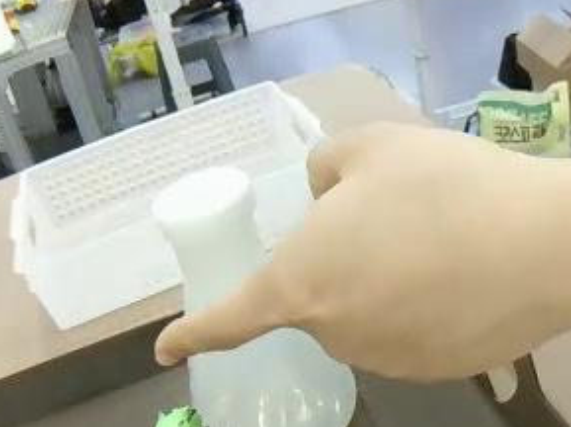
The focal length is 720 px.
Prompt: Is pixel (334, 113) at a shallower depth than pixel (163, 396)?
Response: No

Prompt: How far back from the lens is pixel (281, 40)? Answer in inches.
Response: About 162 inches

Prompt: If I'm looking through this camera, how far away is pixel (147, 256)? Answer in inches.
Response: About 23 inches

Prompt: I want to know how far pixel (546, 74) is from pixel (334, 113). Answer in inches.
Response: About 59 inches

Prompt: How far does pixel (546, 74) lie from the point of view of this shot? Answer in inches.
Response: About 82 inches

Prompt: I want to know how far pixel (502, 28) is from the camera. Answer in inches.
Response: About 142 inches

